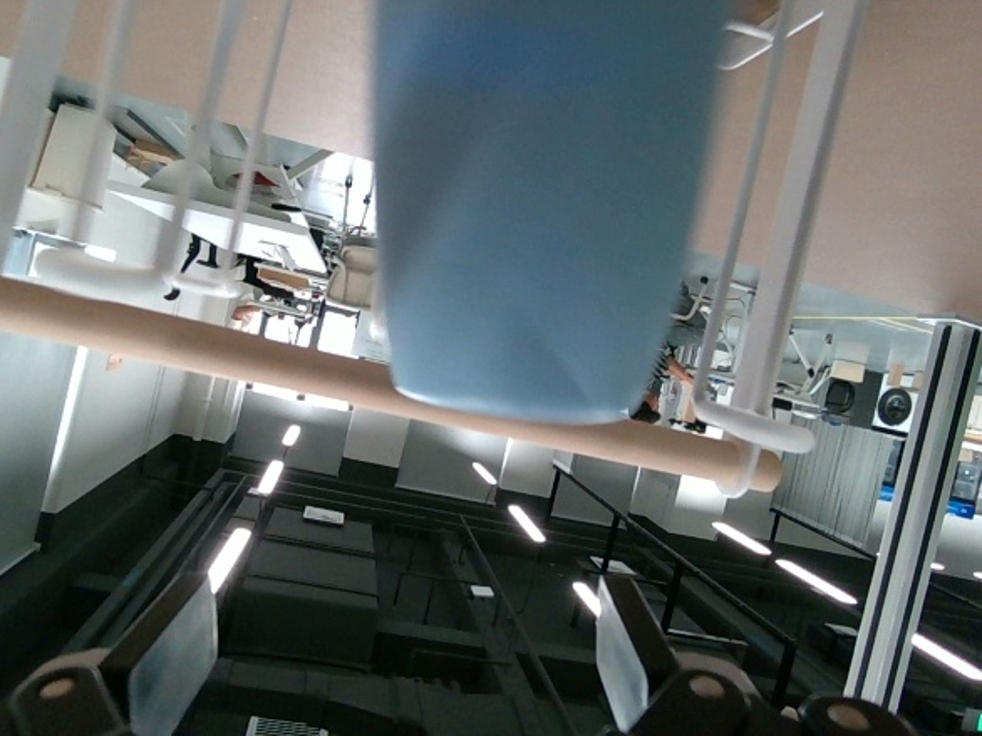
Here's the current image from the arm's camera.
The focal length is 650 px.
In the image, to point at the light-blue cup, up or down for the end effector? -> Up
Is the light-blue cup leftward or rightward of the gripper? -> Right
